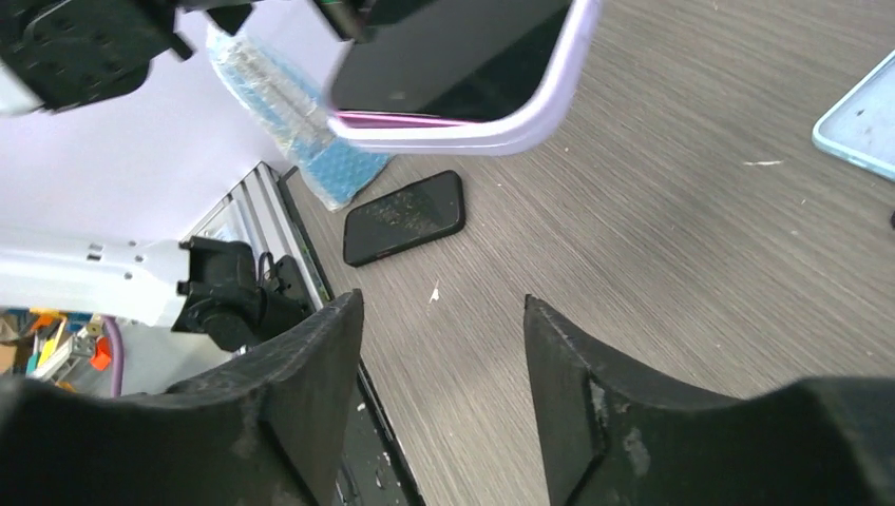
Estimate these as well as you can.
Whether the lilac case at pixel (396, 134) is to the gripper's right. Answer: No
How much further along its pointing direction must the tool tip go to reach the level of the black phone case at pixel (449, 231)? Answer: That'd be 22.9 centimetres.
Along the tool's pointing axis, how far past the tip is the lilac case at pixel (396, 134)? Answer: Around 2.2 centimetres forward.
